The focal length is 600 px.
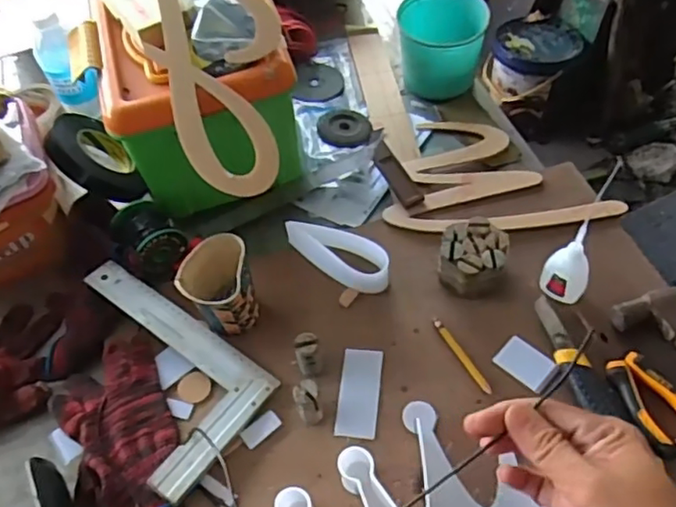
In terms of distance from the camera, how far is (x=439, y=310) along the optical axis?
2.148 feet

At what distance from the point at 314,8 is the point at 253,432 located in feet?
2.389

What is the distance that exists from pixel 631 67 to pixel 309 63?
104.0 centimetres

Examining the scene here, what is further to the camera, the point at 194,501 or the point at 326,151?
the point at 326,151

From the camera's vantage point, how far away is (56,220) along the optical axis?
71.8 centimetres

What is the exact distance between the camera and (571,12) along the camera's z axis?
59.83 inches

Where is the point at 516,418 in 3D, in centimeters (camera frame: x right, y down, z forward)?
(10.9, 10.1, 36.8)

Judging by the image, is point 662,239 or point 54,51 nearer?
point 54,51

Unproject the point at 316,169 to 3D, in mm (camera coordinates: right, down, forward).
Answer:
(-28, -109, 782)

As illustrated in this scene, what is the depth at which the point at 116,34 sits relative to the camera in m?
0.720

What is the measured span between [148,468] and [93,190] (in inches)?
13.59

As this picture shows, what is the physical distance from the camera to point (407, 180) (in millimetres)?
742

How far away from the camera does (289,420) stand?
59.5 cm

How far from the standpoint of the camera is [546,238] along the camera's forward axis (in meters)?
0.698

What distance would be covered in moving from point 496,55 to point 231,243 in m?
1.122

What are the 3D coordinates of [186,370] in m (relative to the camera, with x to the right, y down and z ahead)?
(-0.159, 0.123, 0.634)

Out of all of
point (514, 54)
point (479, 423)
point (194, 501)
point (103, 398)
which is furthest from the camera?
point (514, 54)

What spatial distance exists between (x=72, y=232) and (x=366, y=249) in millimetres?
362

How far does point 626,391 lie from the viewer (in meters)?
0.567

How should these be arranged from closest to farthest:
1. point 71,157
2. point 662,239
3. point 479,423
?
point 479,423 < point 71,157 < point 662,239

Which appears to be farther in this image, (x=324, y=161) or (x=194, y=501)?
(x=324, y=161)

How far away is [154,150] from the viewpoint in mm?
696

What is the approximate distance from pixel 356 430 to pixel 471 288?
193mm
